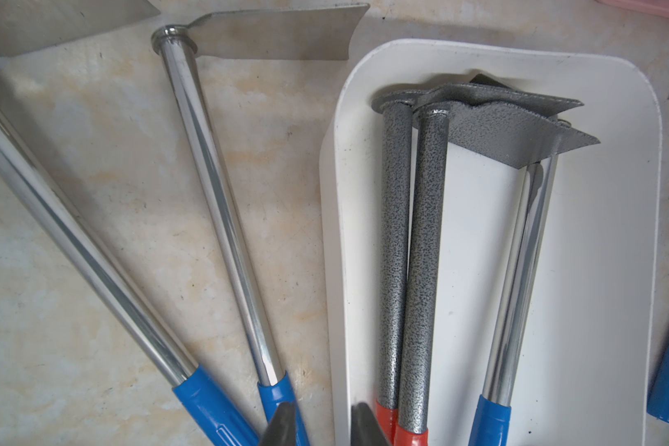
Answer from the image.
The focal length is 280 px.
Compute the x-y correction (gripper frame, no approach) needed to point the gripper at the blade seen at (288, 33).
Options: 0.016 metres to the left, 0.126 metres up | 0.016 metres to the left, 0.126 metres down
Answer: 0.016 metres to the left, 0.126 metres up
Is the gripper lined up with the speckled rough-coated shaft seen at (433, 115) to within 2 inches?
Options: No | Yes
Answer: No
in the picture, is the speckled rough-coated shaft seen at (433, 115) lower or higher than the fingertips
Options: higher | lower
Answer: higher
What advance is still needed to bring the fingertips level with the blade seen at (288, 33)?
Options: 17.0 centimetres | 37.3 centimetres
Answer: 17.0 centimetres
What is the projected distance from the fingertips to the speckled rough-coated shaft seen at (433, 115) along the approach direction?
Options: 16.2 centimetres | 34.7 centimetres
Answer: 16.2 centimetres
